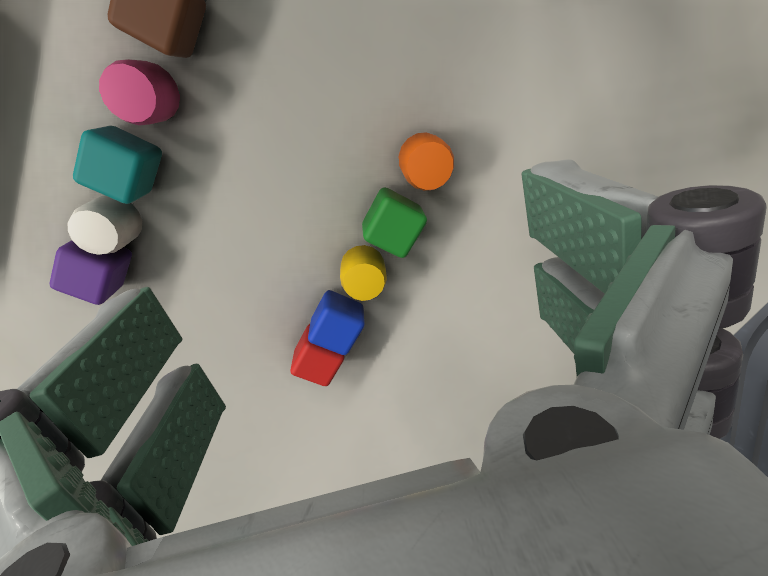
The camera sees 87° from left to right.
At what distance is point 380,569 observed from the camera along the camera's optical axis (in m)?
0.03

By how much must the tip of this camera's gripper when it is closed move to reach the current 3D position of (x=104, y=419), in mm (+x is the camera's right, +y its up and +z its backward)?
(-55, -26, 36)

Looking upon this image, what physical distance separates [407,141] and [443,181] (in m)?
0.03

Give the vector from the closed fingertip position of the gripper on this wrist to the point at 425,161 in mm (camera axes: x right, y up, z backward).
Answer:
(31, 73, -93)

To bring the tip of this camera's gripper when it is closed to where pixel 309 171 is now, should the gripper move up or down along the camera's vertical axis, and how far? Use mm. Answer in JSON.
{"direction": "up", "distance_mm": 75}

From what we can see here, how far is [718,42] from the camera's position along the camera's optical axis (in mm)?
231

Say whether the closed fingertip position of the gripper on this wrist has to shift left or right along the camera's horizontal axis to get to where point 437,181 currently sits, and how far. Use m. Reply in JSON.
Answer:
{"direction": "right", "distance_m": 0.039}

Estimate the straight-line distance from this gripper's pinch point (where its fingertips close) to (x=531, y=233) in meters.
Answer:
0.06

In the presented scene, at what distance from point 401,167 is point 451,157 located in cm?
3.0

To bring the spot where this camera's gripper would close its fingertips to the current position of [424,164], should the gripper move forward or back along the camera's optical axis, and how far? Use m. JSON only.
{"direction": "forward", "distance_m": 0.094}

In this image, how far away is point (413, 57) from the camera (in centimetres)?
22.3

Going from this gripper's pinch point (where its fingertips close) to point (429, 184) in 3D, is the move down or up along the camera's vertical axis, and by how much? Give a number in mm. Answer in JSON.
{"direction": "up", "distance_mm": 63}

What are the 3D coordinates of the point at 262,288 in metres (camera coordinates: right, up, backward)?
(-0.084, 0.000, -0.280)

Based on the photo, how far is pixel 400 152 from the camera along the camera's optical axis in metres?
0.24

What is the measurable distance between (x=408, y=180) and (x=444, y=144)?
1.07 inches

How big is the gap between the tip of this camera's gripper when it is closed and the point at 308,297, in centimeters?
16.3

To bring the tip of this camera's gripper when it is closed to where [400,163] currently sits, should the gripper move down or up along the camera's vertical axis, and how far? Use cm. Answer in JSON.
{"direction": "up", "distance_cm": 7.7}

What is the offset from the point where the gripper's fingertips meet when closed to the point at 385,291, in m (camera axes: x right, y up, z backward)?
(0.010, 0.002, -0.159)

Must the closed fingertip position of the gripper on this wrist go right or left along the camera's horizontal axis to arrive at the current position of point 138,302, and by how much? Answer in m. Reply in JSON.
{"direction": "left", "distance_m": 0.060}

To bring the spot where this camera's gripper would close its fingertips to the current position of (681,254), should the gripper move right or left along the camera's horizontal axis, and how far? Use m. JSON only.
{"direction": "right", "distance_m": 0.053}
